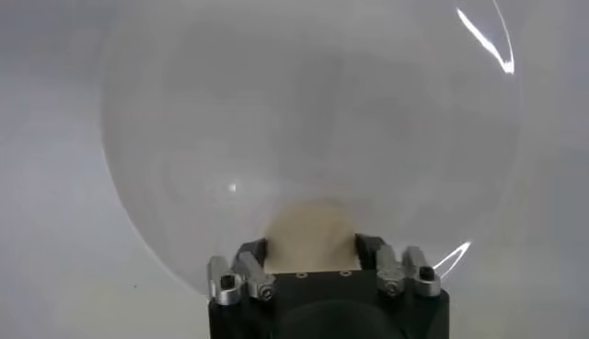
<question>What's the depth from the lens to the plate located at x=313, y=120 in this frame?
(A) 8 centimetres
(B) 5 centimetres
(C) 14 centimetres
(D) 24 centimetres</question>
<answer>(D)</answer>
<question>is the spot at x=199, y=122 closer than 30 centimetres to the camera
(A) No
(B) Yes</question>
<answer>(B)</answer>
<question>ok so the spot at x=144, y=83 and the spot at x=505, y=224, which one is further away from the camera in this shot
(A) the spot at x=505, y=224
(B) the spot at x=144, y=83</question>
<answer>(A)</answer>
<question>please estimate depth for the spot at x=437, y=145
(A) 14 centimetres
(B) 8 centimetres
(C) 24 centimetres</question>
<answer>(C)</answer>
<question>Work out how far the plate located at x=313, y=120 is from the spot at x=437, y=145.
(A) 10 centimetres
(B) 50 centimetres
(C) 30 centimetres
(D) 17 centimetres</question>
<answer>(A)</answer>
